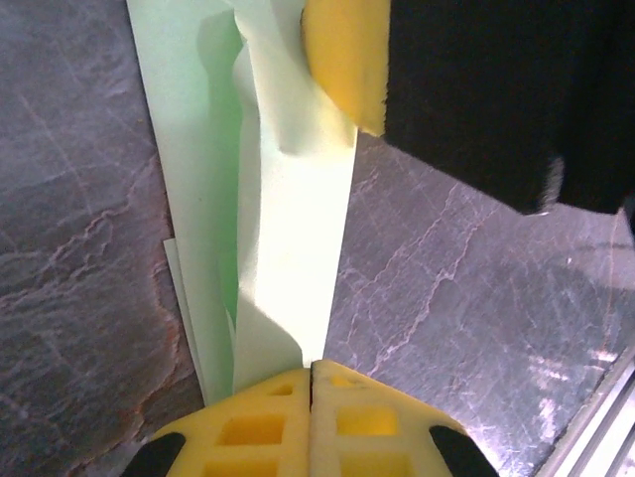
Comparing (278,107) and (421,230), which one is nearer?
(278,107)

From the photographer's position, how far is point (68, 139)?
0.07 m

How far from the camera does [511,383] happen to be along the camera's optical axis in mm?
160

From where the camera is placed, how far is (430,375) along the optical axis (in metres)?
0.13

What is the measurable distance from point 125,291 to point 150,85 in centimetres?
4.2

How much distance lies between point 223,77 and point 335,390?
0.232 ft

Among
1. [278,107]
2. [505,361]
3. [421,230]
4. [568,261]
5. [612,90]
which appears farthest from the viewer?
[568,261]

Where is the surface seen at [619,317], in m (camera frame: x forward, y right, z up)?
(0.225, 0.179, -0.045)

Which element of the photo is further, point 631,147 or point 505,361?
point 505,361

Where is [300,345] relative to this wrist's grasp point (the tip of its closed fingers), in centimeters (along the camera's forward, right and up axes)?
(0.4, -0.4, 0.8)

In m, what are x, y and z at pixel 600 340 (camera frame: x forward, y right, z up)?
(0.211, 0.157, -0.055)

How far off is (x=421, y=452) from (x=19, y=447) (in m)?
0.07

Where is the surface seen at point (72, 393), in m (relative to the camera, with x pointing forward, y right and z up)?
(0.073, -0.045, -0.029)

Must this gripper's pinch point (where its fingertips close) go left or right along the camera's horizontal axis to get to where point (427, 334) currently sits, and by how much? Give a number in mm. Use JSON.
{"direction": "right", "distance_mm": 37}

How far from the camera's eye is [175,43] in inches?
3.20

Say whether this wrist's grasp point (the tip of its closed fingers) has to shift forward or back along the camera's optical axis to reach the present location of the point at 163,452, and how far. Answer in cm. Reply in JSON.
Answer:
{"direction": "back", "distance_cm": 3.4}

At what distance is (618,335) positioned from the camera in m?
0.23

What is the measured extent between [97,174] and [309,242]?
4.9cm

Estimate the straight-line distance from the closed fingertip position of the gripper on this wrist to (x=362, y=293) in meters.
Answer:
0.03

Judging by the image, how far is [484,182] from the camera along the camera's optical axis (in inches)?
2.89

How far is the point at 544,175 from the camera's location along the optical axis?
67mm

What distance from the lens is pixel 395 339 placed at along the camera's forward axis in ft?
0.40

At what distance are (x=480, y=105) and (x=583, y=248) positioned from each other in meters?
0.17

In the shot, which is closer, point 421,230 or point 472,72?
point 472,72

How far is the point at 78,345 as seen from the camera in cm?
7.3

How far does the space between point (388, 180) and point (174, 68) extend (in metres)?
0.07

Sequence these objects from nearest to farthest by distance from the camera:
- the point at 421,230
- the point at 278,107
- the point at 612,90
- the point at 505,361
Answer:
the point at 612,90 < the point at 278,107 < the point at 421,230 < the point at 505,361
